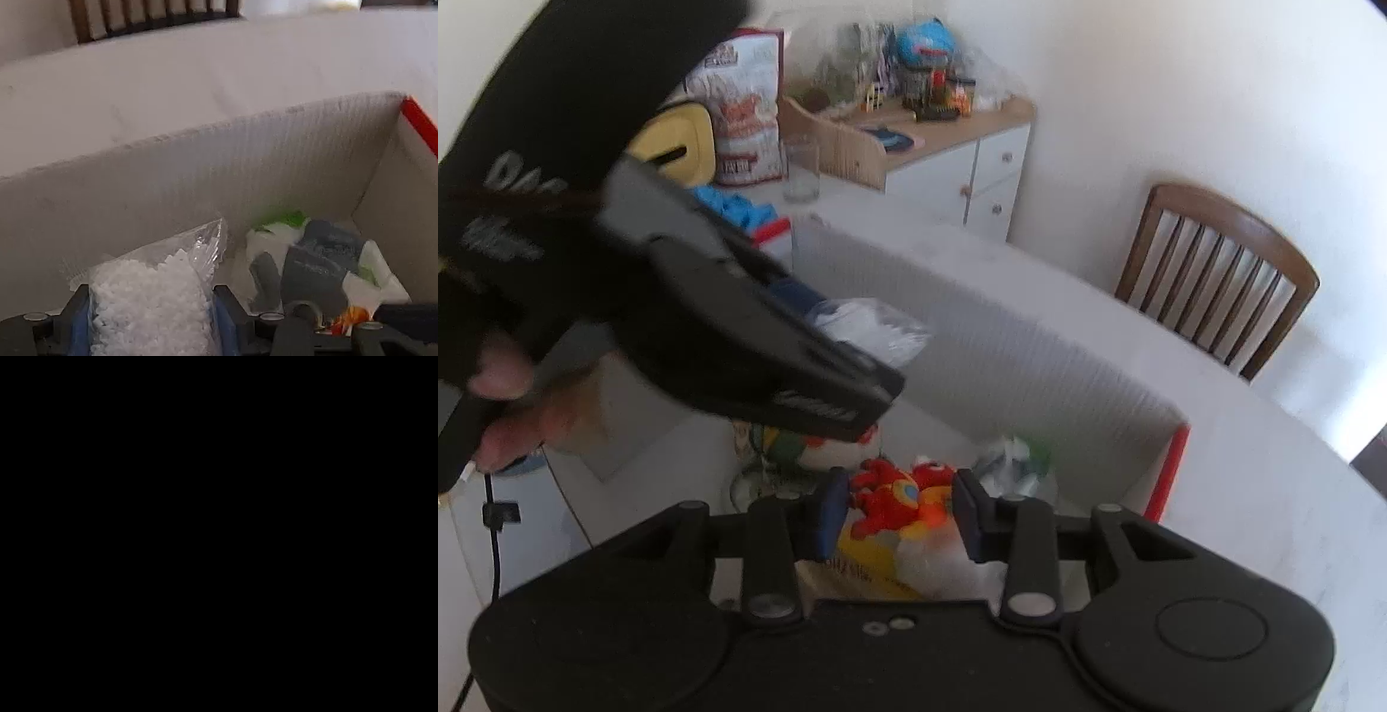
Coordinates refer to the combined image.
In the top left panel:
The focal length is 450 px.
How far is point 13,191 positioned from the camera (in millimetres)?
173

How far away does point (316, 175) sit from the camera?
245 mm

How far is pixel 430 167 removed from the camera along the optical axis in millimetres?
214

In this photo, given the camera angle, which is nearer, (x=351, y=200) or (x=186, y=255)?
(x=186, y=255)

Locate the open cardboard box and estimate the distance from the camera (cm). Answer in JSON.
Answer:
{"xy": [159, 173], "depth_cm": 20.0}

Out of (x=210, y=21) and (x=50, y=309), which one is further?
(x=210, y=21)

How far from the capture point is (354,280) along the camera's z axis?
20.4 centimetres

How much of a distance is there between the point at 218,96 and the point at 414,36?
10.77 inches

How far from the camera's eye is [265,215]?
10.04 inches

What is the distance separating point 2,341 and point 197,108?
29.7cm

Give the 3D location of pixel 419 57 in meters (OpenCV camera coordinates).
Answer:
(0.226, -0.132, 0.453)

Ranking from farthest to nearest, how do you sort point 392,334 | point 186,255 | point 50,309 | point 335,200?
point 335,200 > point 50,309 > point 186,255 > point 392,334

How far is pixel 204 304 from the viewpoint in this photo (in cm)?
14.0

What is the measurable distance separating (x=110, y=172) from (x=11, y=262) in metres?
0.071

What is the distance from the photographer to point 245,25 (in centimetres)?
45.6

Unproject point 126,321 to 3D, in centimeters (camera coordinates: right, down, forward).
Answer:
(-2.8, 4.4, 13.2)

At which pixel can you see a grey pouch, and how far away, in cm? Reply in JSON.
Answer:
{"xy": [321, 263], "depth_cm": 22.0}

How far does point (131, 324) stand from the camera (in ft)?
0.433

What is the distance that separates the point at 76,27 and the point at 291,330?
100.1cm

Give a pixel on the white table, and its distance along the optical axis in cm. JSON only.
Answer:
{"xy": [278, 58], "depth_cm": 42.3}
